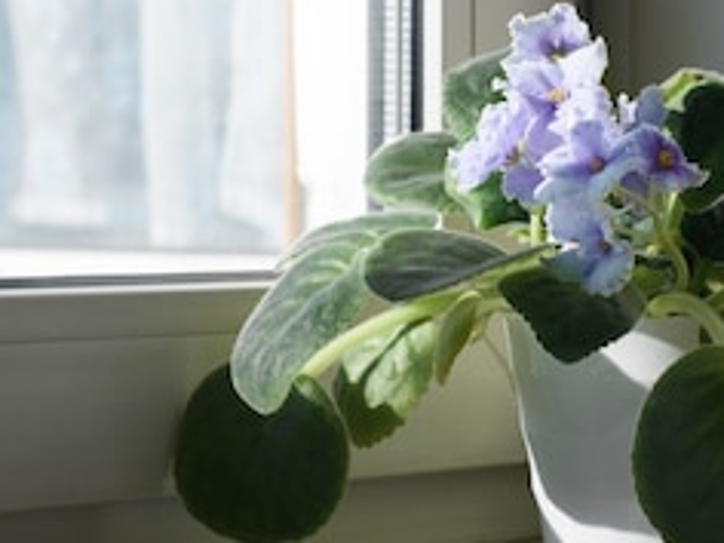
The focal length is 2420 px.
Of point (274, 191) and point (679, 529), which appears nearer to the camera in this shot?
point (679, 529)

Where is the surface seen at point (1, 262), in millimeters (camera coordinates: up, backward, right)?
(5, -1163, -172)

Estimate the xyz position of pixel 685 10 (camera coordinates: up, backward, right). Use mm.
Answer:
(145, -1338, 180)

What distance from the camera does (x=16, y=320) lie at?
110 cm

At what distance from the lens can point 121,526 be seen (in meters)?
1.18

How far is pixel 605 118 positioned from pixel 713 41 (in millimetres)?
334

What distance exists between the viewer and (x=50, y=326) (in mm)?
1110

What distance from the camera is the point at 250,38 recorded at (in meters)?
1.32

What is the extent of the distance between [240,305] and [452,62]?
0.21 metres

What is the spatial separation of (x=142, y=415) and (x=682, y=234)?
268 millimetres

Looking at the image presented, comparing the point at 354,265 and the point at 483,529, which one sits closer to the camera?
the point at 354,265

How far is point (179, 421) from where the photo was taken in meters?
1.15

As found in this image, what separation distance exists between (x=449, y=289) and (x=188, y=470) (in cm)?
16

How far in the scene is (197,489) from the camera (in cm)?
112

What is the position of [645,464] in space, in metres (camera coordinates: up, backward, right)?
(-0.08, -0.98, 0.11)

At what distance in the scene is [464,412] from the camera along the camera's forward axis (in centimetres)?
128

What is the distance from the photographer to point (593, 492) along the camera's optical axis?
3.63ft

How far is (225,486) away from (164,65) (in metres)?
0.26

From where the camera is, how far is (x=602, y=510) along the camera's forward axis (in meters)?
1.10

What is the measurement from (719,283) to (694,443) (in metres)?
0.15

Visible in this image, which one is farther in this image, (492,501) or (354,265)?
(492,501)
